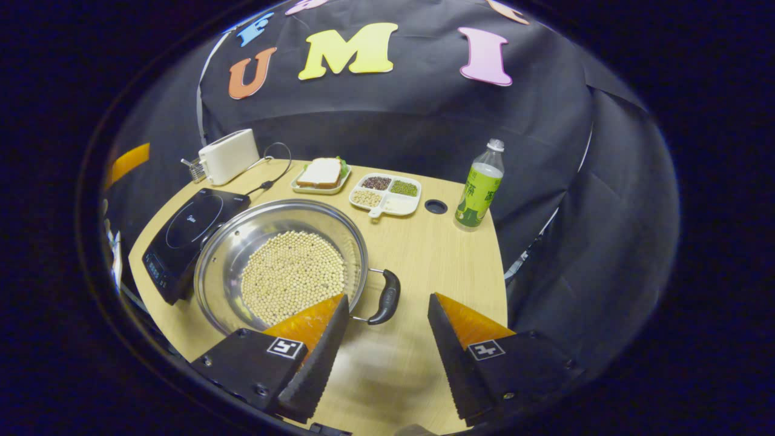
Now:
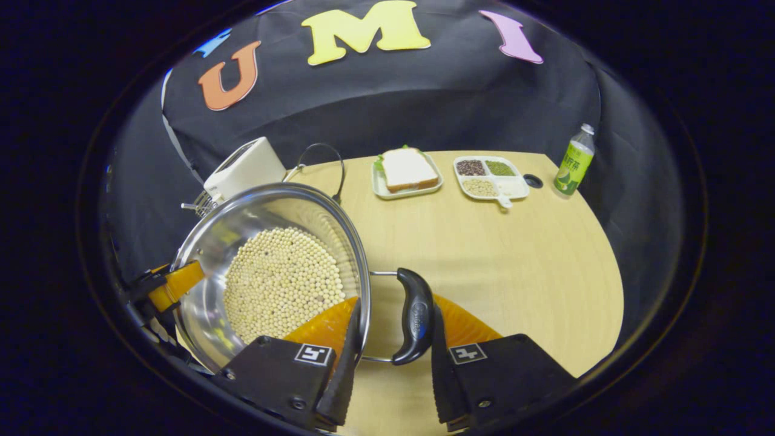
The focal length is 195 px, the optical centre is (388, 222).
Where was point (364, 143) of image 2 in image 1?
[320, 151]
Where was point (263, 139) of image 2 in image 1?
[249, 130]
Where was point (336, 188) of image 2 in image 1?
[276, 177]
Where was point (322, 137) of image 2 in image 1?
[293, 139]
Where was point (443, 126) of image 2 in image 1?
[387, 147]
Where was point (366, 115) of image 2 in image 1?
[326, 128]
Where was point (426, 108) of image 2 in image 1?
[374, 128]
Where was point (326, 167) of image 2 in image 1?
[283, 162]
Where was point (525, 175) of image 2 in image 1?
[432, 200]
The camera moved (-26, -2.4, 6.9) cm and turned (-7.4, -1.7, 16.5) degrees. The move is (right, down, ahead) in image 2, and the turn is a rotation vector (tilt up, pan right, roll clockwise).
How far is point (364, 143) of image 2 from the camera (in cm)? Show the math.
Same point in image 1: (320, 151)
Lens distortion: too large to triangulate
Depth ≈ 59.3 cm
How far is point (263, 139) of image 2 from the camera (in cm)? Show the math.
Same point in image 1: (249, 130)
Lens distortion: too large to triangulate
Depth ≈ 41.7 cm
